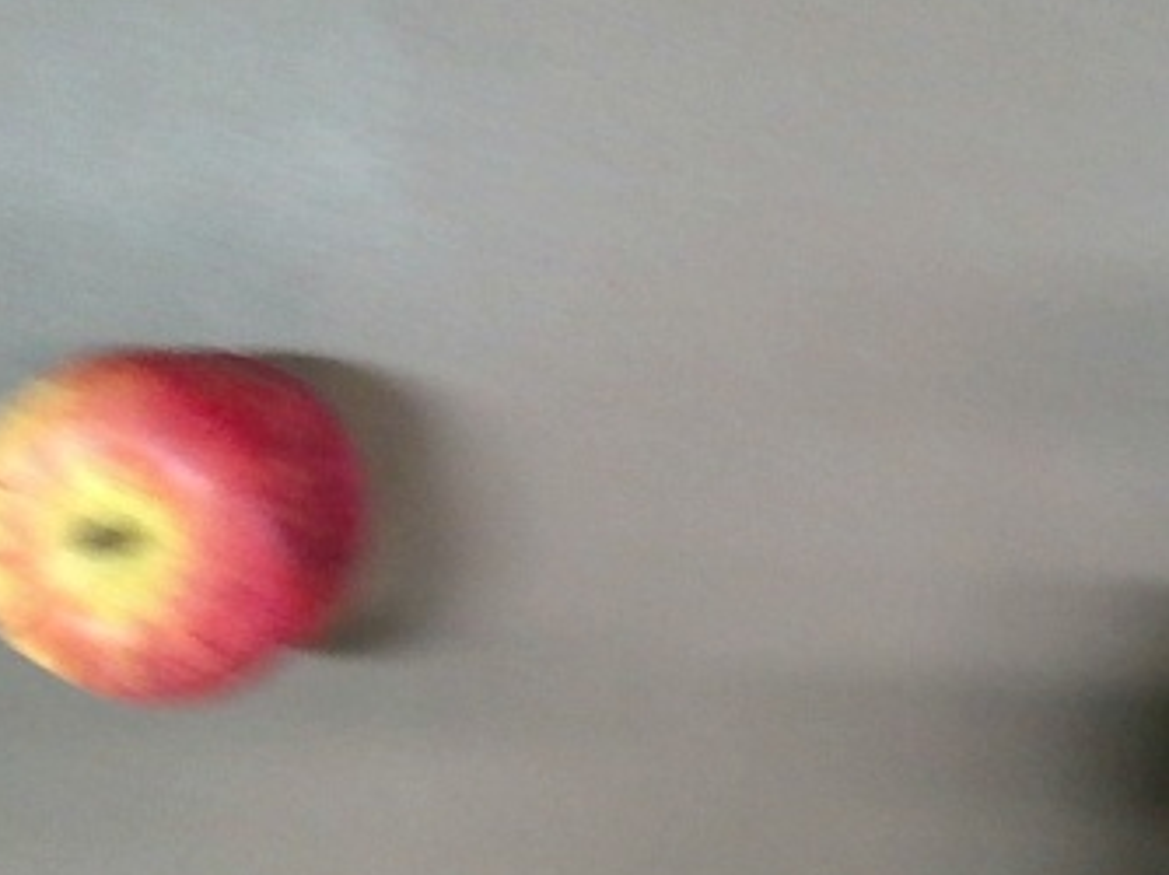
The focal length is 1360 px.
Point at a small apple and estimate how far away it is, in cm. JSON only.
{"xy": [159, 523], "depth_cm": 24.7}
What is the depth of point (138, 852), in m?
0.33
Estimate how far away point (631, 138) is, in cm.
29.2
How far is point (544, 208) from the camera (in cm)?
29.5
